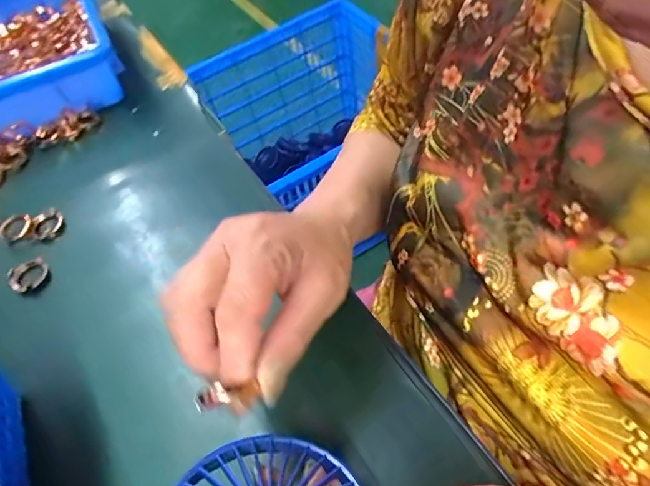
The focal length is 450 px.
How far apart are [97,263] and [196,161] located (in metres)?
0.121

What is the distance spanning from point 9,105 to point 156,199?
17.4 cm

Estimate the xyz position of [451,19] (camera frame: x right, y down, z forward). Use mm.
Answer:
(65, -115, 233)

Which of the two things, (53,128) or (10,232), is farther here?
(53,128)

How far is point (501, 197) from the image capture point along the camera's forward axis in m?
0.227

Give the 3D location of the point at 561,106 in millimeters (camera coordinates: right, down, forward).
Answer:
(100, -58, 192)

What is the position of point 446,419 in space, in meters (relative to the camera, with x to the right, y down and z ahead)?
(0.072, 0.104, 0.269)

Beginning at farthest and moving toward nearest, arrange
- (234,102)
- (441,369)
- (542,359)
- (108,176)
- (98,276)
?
(234,102) > (108,176) > (98,276) > (441,369) > (542,359)

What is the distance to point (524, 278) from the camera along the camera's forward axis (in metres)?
0.212

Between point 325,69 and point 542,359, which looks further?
point 325,69

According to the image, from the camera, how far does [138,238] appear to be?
0.362 meters

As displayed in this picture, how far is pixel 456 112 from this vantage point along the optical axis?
22.8 cm

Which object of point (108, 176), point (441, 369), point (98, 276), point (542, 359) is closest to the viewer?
point (542, 359)

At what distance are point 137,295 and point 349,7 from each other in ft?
3.672

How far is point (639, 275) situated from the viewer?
0.579 feet

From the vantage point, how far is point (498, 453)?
283mm

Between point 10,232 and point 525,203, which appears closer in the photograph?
point 525,203

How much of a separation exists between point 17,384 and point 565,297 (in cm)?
35.8

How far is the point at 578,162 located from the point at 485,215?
55 mm

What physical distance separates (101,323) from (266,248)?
0.643 ft

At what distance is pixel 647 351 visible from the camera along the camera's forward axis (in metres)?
0.176

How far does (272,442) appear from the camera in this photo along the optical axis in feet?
0.716

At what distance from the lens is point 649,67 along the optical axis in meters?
0.158
